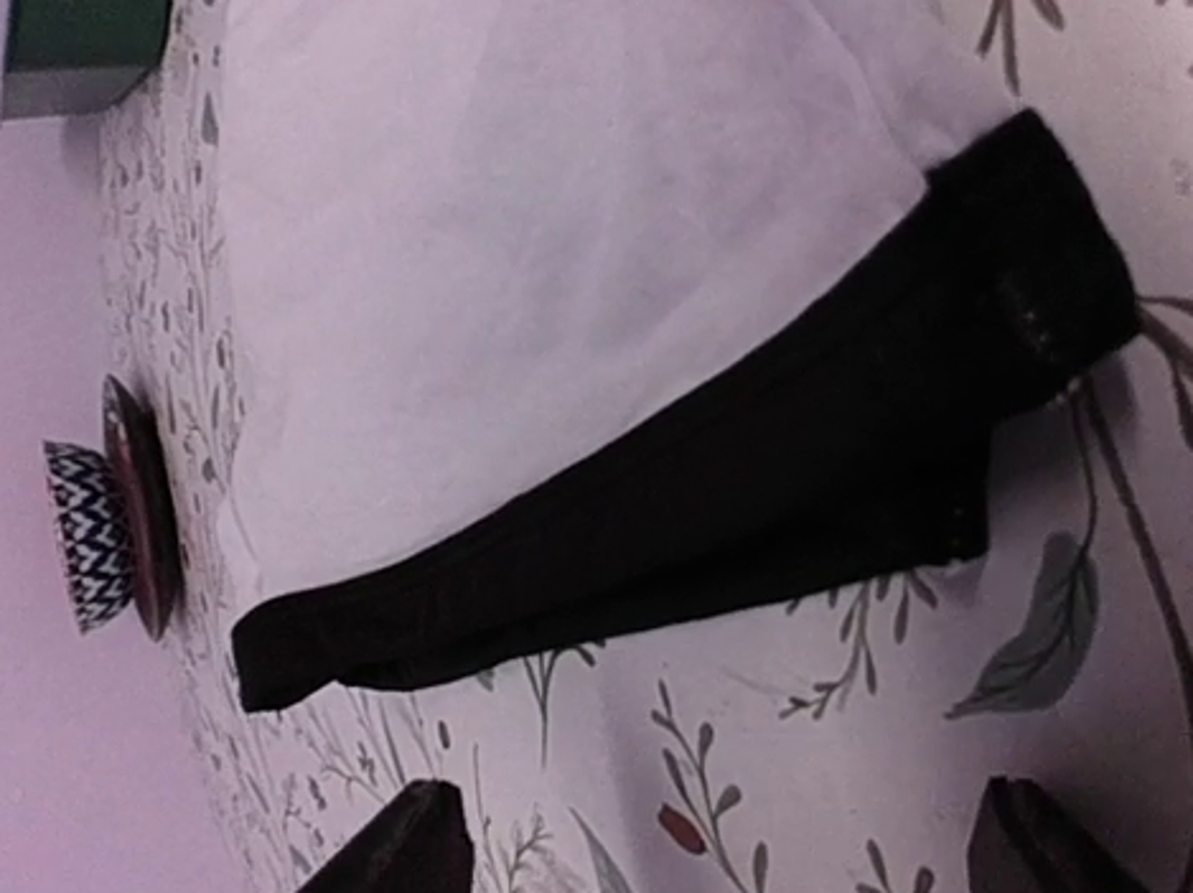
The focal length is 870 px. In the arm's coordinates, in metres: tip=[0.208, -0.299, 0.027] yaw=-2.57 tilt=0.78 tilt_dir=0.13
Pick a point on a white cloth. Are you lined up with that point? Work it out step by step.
White cloth: pixel (583, 90)
Spot straight below the gripper: (840, 750)
Gap right in the picture ≈ -0.042 m
Gap up in the picture ≈ 0.091 m
Picture right, in the arm's axes = (cos(yaw), sin(yaw)) = (cos(-2.57), sin(-2.57)) = (-0.841, -0.541)
Picture up, in the arm's axes = (-sin(yaw), cos(yaw)) = (0.541, -0.841)
Move = gap right × picture right + gap up × picture up = -0.042 × (-0.841, -0.541) + 0.091 × (0.541, -0.841) = (0.085, -0.054) m
Goal = tip + move = (0.208, -0.299) + (0.085, -0.054) = (0.293, -0.353) m
Distance to move = √(0.085² + (-0.054)²) = 0.101 m
Lined up (within 0.02 m)? 0.101 ≥ 0.02, so no
